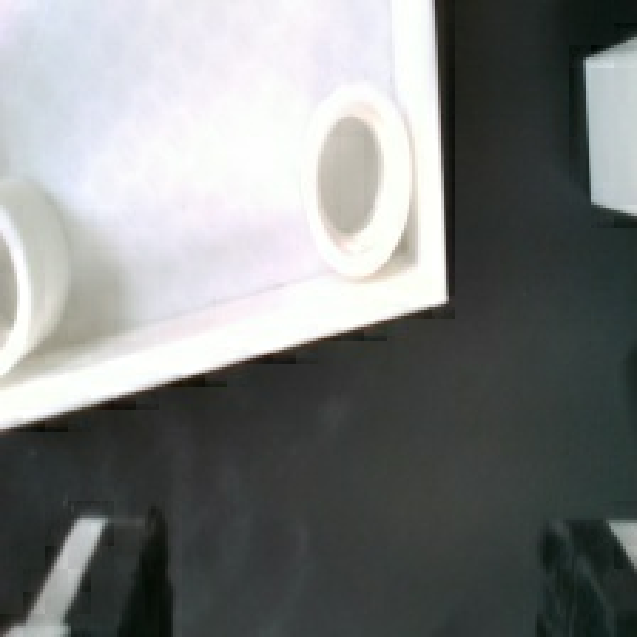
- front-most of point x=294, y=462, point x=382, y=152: Point x=382, y=152
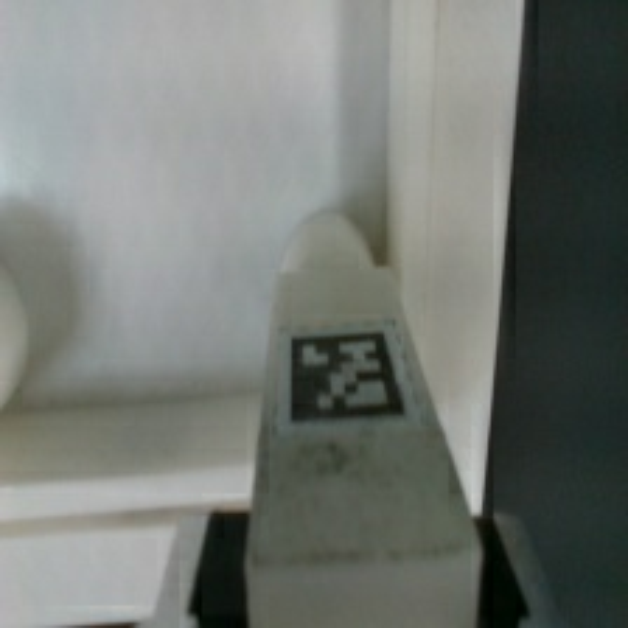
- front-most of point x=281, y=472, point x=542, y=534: Point x=281, y=472
